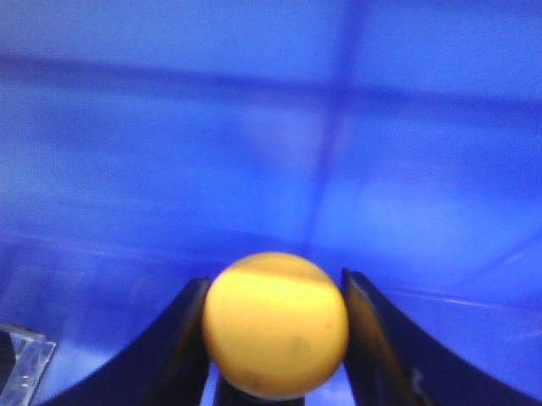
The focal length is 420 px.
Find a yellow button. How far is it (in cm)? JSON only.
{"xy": [275, 319], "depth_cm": 9.6}
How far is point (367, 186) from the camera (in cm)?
11.6
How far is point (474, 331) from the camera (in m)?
0.185
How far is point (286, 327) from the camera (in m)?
0.096
